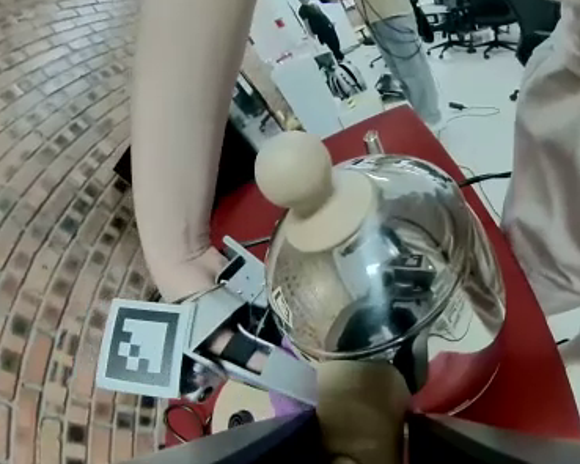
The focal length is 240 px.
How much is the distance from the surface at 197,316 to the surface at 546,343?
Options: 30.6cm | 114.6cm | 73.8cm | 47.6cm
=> 30.6cm
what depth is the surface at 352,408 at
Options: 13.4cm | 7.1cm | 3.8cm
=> 7.1cm
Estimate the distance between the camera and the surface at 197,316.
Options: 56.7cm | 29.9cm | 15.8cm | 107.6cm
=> 15.8cm
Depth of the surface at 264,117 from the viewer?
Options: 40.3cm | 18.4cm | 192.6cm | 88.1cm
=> 88.1cm
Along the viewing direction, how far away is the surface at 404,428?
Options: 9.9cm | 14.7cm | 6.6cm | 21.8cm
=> 6.6cm
